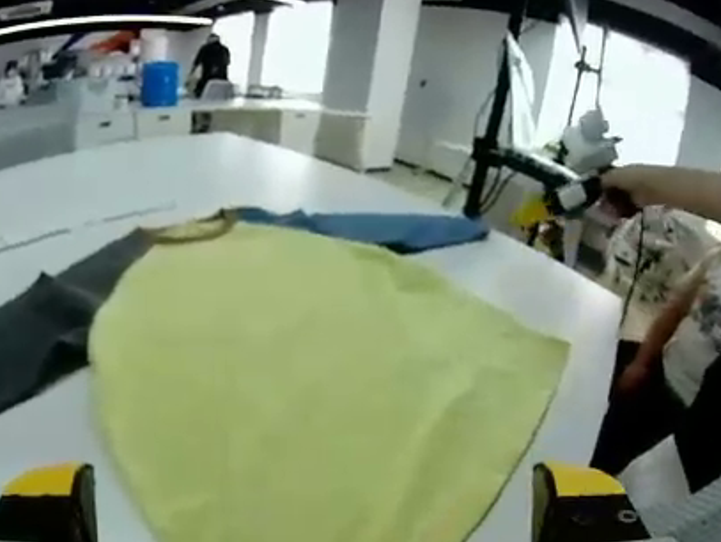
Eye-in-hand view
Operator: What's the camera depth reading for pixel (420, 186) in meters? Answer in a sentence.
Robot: Relative to the camera, pixel (420, 186) sits at a depth of 4.280 m.
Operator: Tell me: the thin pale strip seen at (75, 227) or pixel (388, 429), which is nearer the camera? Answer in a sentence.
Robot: Weighing the thin pale strip seen at (75, 227) against pixel (388, 429) for camera distance, the nearer is pixel (388, 429).
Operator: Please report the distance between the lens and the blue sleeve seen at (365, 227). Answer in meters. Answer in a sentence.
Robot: Relative to the camera, the blue sleeve seen at (365, 227) sits at a depth of 0.526 m.
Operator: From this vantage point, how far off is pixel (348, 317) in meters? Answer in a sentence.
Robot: From the viewpoint of this photo, pixel (348, 317) is 0.319 m away.
